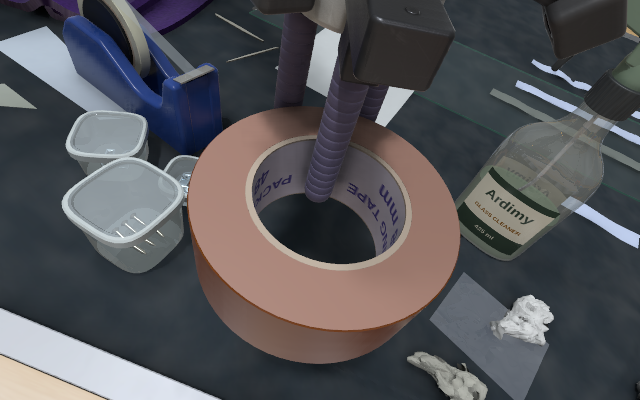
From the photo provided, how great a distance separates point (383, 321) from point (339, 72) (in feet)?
0.326

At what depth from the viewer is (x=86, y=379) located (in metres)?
0.233

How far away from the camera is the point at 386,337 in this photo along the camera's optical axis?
6.38 inches

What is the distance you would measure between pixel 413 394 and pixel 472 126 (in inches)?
15.65

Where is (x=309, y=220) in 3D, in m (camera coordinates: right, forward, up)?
(-0.011, 0.373, -0.021)

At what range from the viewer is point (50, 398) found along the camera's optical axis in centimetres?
22.4

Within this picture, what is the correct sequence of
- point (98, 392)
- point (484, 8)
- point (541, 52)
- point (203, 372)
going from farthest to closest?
point (484, 8) → point (541, 52) → point (203, 372) → point (98, 392)

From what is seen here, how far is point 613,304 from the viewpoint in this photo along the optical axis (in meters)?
0.382

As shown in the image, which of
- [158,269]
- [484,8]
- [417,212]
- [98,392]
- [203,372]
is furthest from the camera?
[484,8]

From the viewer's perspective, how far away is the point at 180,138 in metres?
0.371

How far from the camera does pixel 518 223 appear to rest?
0.343 m

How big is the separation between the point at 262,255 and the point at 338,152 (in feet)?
0.221

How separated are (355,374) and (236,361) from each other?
9.4 cm

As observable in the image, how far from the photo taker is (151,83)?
42.2 cm

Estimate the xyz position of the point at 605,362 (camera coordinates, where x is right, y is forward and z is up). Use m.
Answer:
(0.268, 0.337, -0.152)

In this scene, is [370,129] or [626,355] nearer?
[370,129]

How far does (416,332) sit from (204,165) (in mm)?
246

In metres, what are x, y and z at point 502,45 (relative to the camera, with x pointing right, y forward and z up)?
(0.377, 0.741, 0.319)

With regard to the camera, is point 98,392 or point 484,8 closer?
point 98,392

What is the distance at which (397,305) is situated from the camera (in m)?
0.145

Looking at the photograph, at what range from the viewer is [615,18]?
13.3 cm

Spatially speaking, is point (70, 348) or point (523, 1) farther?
point (523, 1)

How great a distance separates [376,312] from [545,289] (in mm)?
323
